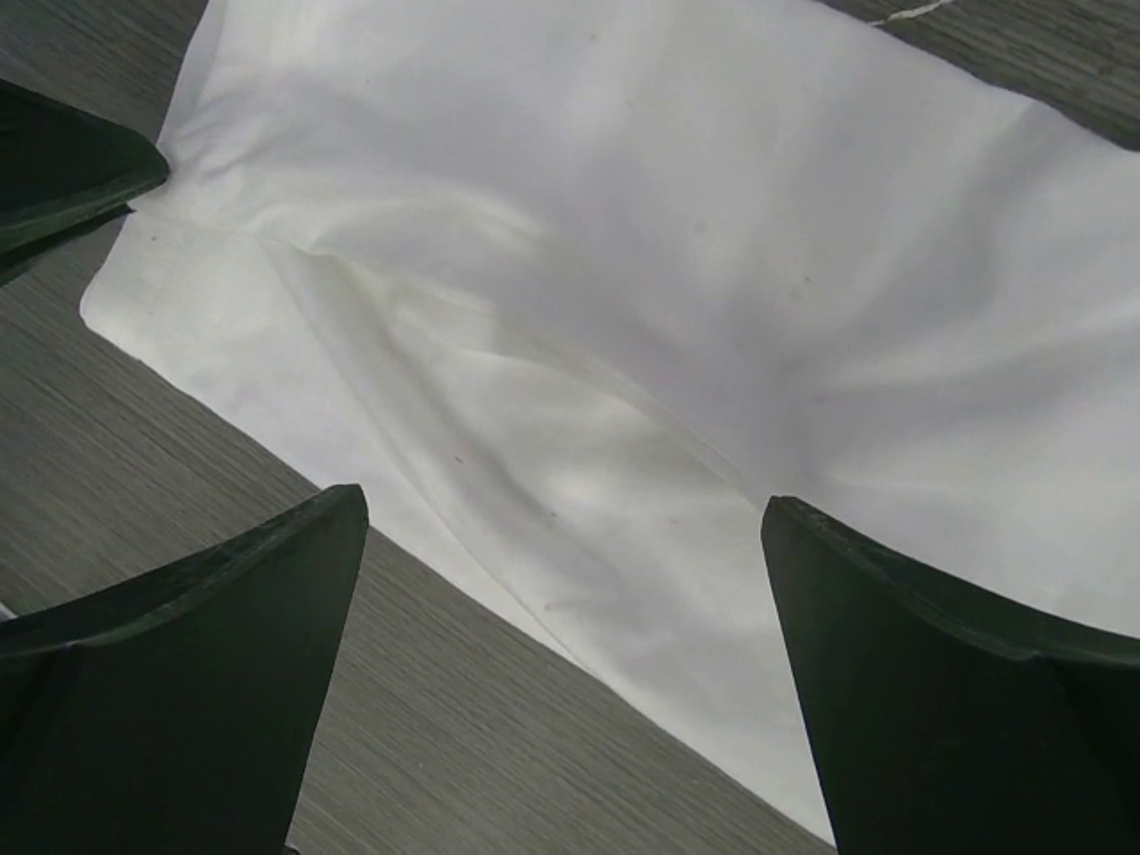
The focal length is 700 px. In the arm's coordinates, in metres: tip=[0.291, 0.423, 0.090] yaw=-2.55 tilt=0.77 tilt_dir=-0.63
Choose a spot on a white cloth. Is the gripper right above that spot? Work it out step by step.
White cloth: pixel (583, 276)
Spot straight below the gripper: (631, 455)
Error right in the image ≈ -0.014 m
Error up in the image ≈ 0.053 m
Image right, in the arm's axes = (cos(yaw), sin(yaw)) = (cos(-2.55), sin(-2.55)) = (-0.830, -0.558)
Image up, in the arm's axes = (-sin(yaw), cos(yaw)) = (0.558, -0.830)
Move = error right × image right + error up × image up = -0.014 × (-0.830, -0.558) + 0.053 × (0.558, -0.830) = (0.041, -0.036) m
Goal = tip + move = (0.291, 0.423) + (0.041, -0.036) = (0.332, 0.387) m
Length of the move = √(0.041² + (-0.036)²) = 0.055 m
Lined up (within 0.02 m)? 0.055 ≥ 0.02, so no
